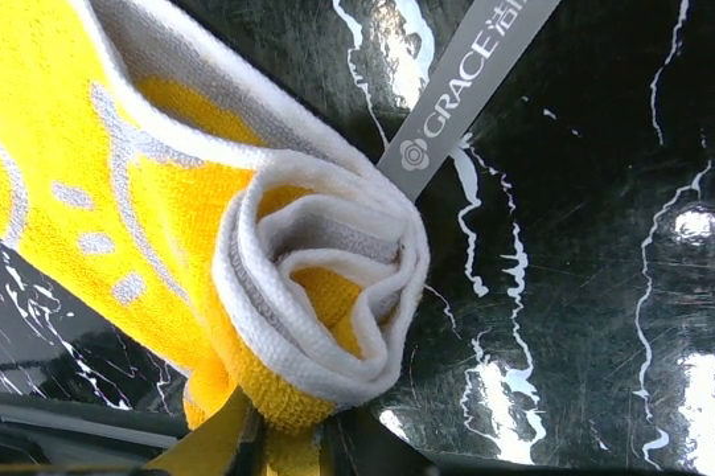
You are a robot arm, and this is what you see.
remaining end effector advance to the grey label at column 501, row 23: 2.1 cm.
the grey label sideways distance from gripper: Right: 3.9 cm.
